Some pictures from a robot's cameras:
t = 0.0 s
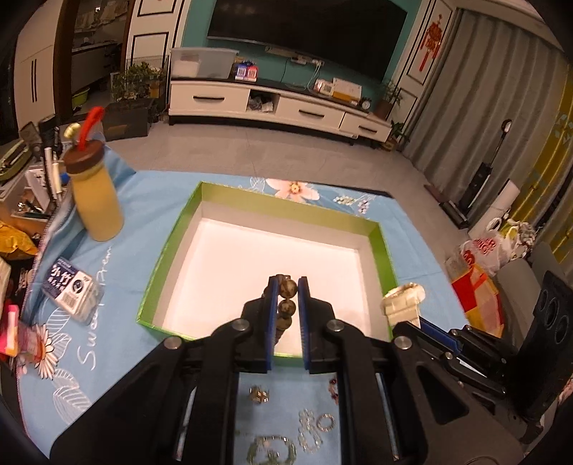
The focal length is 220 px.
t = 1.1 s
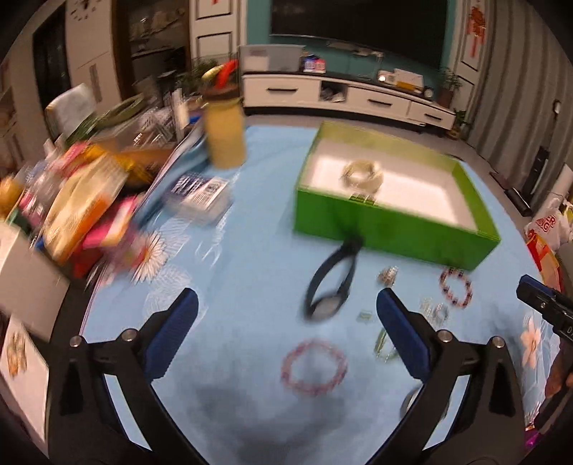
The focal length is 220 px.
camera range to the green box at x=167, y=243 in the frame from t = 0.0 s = 20.4 cm.
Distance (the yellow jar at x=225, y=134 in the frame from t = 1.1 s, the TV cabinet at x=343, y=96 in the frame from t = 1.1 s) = 169.4 cm.
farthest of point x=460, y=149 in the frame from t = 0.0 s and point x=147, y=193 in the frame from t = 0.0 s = Point x=460, y=149 in the frame from t = 0.0 s.
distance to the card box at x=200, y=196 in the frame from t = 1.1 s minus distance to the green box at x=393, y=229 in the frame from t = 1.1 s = 4.5 cm.
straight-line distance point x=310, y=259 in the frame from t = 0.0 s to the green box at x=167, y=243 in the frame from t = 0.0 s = 20.7 cm.
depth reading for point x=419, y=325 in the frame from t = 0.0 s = 13.2 cm.
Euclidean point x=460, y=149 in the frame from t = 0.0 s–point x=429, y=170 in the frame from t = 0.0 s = 48.8 cm.
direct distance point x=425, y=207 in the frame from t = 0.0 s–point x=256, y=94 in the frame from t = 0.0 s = 168.8 cm.
